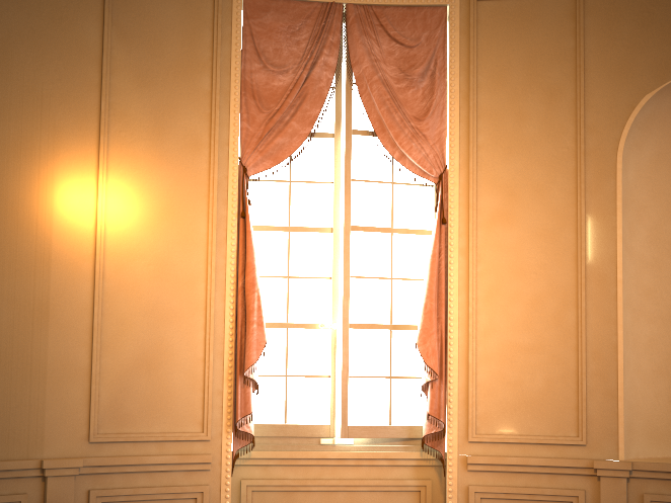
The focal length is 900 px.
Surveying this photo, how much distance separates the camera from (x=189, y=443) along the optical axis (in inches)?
207

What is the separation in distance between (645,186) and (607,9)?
3.61 feet

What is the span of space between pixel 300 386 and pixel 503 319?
1.34 m

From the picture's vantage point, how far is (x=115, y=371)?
5.14 metres

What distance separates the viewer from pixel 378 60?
19.0 ft

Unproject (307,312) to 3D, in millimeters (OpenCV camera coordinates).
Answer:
(-178, 390, 5738)

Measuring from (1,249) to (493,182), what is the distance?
2.89m

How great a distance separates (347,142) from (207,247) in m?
1.13

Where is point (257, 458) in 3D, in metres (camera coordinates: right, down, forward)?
(-0.48, 1.30, 5.56)

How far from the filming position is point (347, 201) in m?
5.72

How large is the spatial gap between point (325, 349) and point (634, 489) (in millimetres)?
2039

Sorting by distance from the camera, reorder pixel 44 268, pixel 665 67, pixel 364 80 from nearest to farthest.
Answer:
pixel 44 268, pixel 665 67, pixel 364 80

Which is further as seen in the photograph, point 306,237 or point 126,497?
point 306,237

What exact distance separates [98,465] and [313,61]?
9.07ft

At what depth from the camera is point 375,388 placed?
5623mm

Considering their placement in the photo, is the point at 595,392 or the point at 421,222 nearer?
the point at 595,392

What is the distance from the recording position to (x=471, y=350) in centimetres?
545

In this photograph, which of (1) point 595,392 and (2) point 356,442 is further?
(2) point 356,442

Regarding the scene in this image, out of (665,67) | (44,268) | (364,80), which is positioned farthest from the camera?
(364,80)

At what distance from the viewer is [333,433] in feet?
18.4

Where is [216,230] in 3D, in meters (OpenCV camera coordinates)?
(-0.72, -0.13, 5.47)

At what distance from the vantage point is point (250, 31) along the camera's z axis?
5700mm

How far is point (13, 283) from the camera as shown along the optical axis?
4.90 meters
